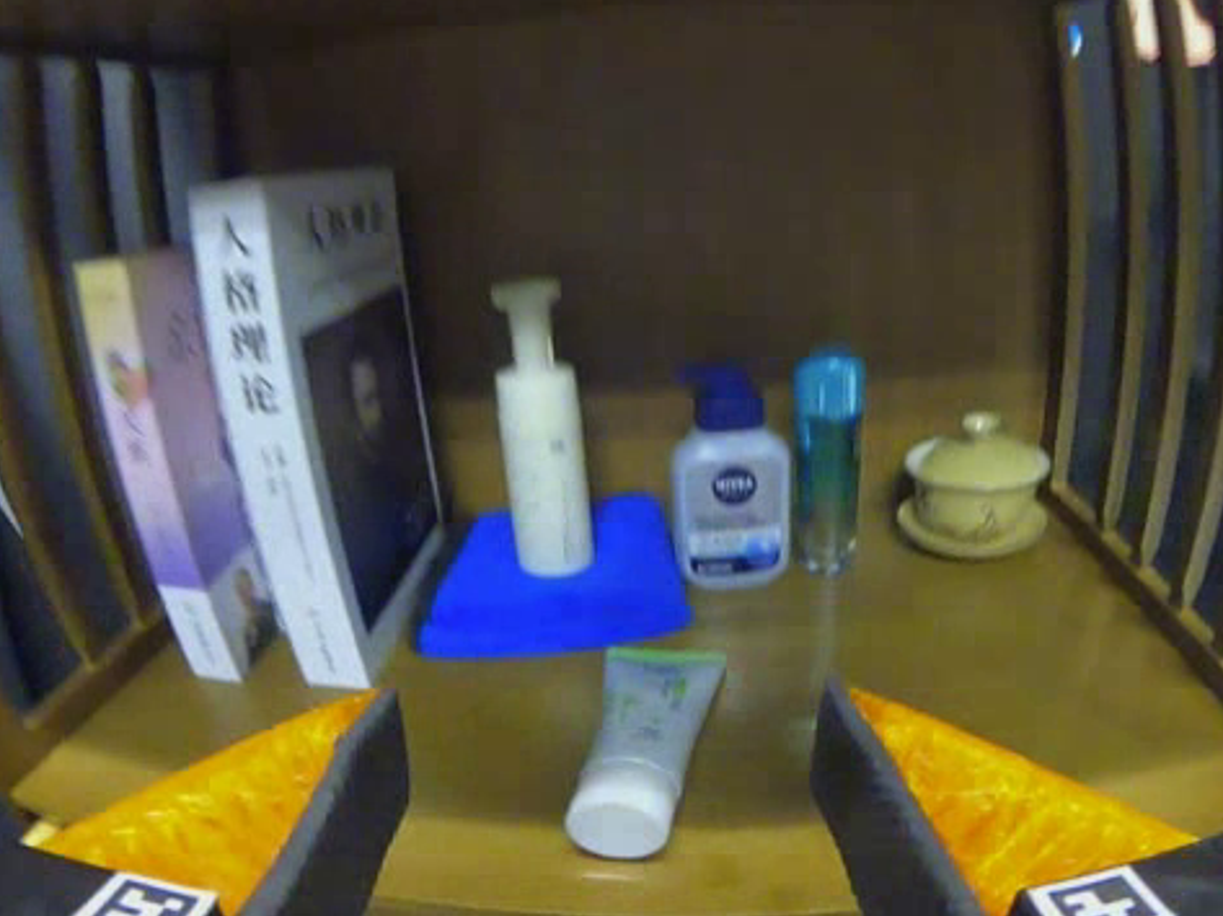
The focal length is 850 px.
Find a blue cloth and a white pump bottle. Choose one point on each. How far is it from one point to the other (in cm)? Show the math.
Blue cloth: at (505, 611), depth ≈ 40.4 cm
White pump bottle: at (539, 384), depth ≈ 43.6 cm
Offset across the image ≈ 13.1 cm
Depth offset = 43.6 - 40.4 = 3.2 cm
Distance = √(offset across the image² + depth offset²) = √(13.1² + 3.2²) = 13.5 cm
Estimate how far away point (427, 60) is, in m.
0.492
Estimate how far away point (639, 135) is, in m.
0.497
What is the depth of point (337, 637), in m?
0.359
